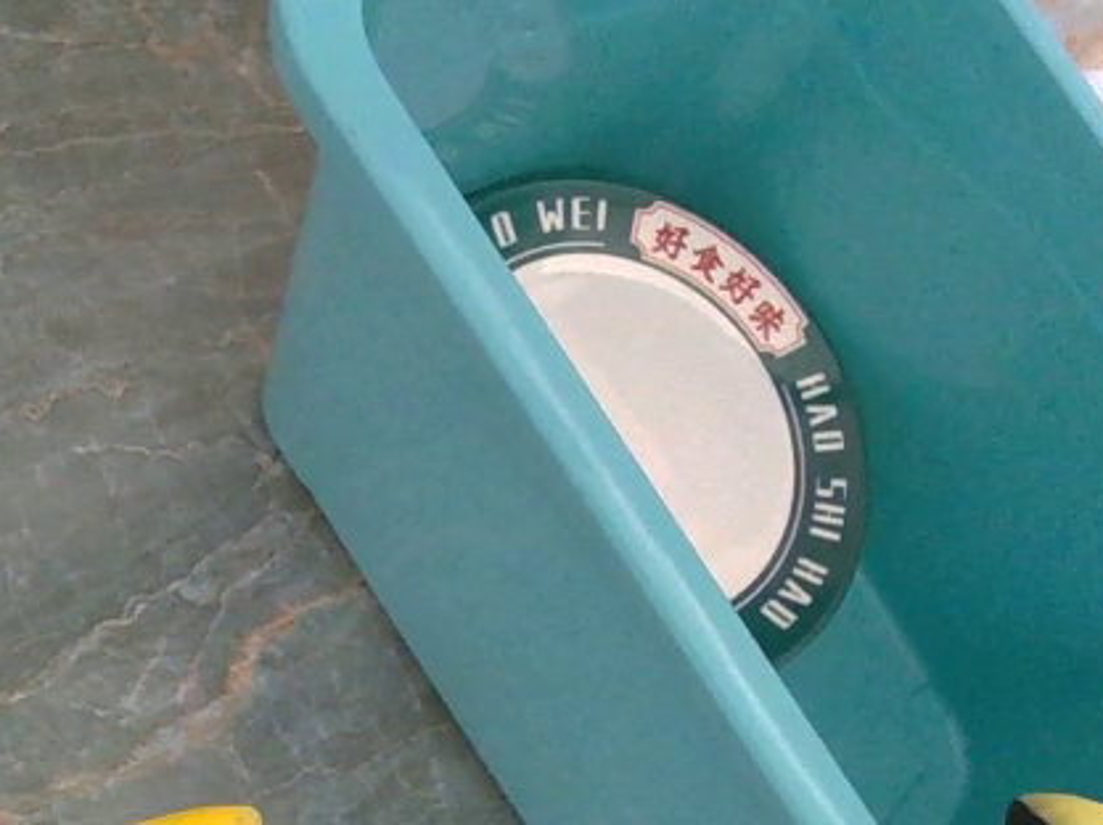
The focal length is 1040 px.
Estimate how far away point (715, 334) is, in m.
0.39
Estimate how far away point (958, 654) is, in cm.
42.0
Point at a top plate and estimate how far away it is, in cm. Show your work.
Position in the image: (673, 397)
Opposite edges: (585, 180), (849, 579)
Apparent size = √((849 - 585)² + (579 - 180)²) = 478 px
Real size ≈ 16.7 cm
Distance = focal length · real size / apparent size = 1040 · 16.7 / 478 = 36.3 cm
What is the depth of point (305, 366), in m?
0.29
